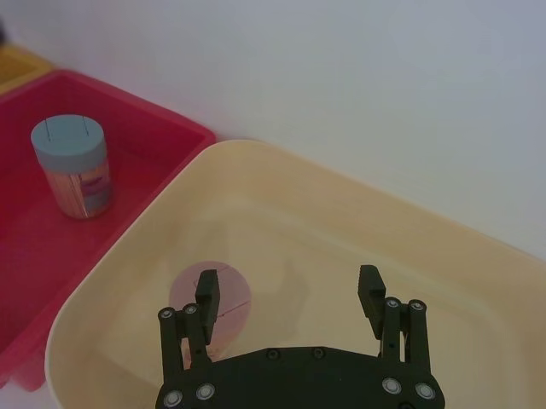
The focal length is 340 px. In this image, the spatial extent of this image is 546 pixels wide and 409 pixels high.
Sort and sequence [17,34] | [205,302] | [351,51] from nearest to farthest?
1. [205,302]
2. [351,51]
3. [17,34]

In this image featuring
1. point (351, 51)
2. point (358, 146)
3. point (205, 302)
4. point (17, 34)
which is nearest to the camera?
point (205, 302)

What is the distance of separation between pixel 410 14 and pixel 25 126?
33.2cm

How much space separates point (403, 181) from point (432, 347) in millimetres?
151

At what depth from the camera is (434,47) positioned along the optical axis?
8.53 inches

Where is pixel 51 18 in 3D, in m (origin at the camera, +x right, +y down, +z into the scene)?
(-0.202, -0.169, 0.301)

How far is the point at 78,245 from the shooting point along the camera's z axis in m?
0.281

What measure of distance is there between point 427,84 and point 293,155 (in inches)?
4.79

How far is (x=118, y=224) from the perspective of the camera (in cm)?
30.2

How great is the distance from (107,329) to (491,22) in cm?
31.5

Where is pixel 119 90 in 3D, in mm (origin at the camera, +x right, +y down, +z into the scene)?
(-150, -110, 323)

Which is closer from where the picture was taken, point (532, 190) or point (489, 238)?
point (532, 190)

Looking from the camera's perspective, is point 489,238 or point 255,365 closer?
point 255,365

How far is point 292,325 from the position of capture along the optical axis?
0.932 ft

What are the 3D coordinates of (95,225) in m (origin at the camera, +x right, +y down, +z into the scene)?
(-0.159, 0.019, 0.296)

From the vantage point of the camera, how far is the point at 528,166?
0.801 ft

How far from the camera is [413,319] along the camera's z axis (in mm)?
140

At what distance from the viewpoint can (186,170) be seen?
0.265m

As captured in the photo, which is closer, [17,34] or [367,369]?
[367,369]

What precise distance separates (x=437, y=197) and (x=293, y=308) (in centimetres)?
15.9

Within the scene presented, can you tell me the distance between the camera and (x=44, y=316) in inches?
6.99

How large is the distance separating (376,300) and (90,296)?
0.523 feet

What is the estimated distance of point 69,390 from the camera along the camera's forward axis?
0.538ft
